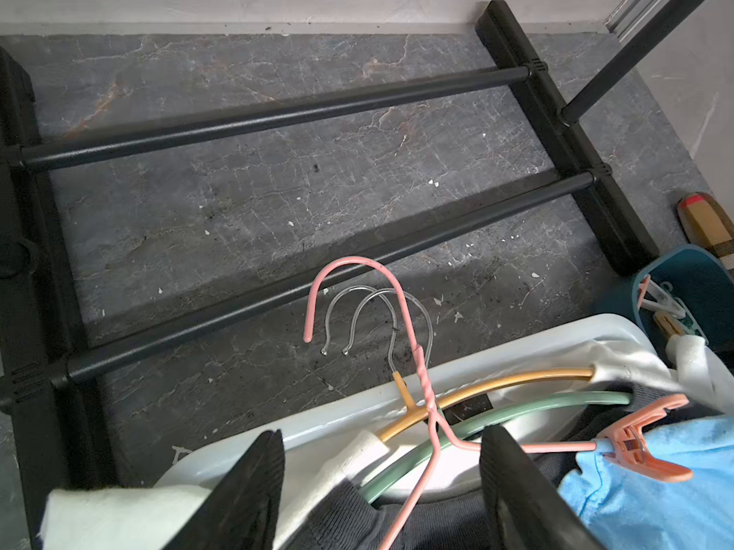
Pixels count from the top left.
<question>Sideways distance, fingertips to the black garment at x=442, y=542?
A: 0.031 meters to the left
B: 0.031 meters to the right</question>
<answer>B: 0.031 meters to the right</answer>
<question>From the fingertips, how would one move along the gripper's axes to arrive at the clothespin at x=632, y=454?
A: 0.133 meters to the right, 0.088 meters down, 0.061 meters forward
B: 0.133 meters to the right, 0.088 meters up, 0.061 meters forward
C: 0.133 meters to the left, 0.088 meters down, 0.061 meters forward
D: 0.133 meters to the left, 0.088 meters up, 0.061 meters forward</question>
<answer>A: 0.133 meters to the right, 0.088 meters down, 0.061 meters forward</answer>
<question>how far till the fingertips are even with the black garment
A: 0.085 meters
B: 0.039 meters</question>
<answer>B: 0.039 meters</answer>
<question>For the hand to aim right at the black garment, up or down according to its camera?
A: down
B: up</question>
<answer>A: down</answer>
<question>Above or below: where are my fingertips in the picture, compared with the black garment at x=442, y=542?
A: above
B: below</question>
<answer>A: above</answer>
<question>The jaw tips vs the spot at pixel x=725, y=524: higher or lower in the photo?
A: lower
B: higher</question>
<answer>B: higher</answer>
